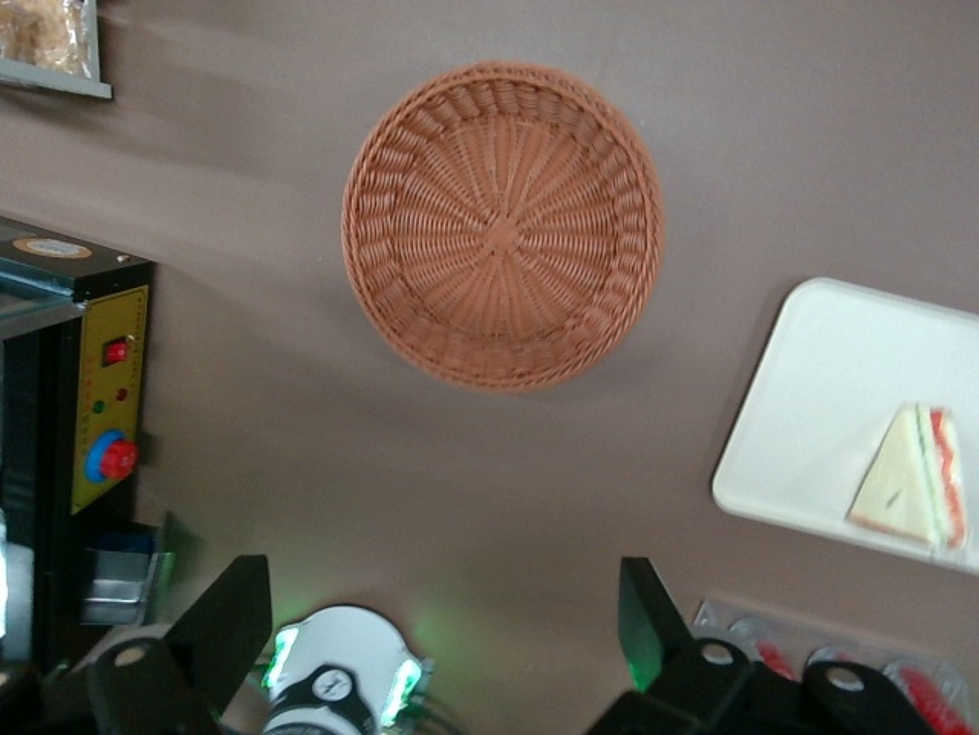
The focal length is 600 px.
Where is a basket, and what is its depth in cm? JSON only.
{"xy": [502, 224], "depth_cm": 57.5}
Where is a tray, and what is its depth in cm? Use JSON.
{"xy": [842, 398], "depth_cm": 61.7}
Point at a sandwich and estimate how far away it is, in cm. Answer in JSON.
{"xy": [913, 483], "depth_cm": 57.7}
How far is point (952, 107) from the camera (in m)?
0.530
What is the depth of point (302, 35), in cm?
54.9
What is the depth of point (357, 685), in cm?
64.5
